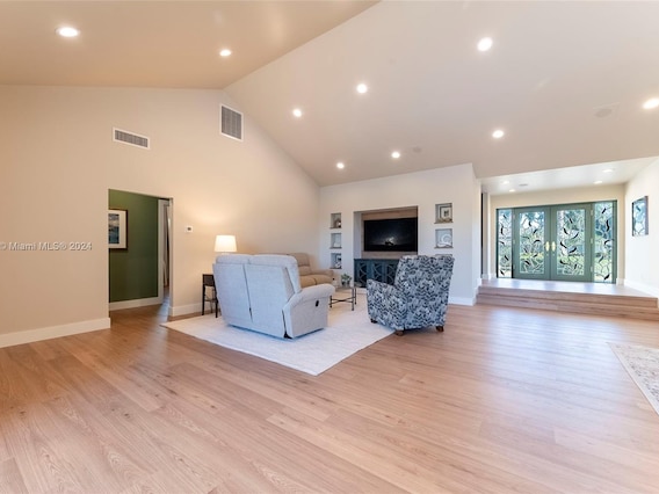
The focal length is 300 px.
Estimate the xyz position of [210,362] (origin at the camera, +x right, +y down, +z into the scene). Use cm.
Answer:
(-122, 117, 303)

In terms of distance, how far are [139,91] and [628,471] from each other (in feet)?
21.0

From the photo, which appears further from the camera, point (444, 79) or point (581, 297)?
point (581, 297)

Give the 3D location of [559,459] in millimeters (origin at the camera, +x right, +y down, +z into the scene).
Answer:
(1250, 1162, 1725)

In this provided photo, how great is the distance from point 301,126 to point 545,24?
412cm

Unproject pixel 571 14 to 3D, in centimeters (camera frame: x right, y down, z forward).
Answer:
(265, -256, 348)

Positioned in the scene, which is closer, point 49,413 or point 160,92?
point 49,413

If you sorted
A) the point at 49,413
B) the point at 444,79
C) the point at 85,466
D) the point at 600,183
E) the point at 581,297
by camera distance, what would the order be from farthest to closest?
1. the point at 600,183
2. the point at 581,297
3. the point at 444,79
4. the point at 49,413
5. the point at 85,466

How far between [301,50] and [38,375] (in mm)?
5056

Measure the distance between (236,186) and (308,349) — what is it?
12.9ft

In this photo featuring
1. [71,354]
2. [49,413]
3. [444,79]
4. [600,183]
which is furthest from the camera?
[600,183]

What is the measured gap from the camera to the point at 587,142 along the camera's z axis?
17.3ft

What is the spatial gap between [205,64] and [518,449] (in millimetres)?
5240

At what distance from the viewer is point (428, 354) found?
3374 millimetres

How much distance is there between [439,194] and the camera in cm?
675

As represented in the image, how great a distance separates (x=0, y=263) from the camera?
334cm

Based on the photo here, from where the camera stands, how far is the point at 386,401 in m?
2.31

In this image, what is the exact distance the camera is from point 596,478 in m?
1.59

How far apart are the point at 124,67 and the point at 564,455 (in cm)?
539

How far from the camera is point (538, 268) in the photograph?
876 centimetres

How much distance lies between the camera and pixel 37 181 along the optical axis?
3580mm

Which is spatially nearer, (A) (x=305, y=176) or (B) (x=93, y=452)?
(B) (x=93, y=452)

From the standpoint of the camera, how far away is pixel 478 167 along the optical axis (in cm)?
647
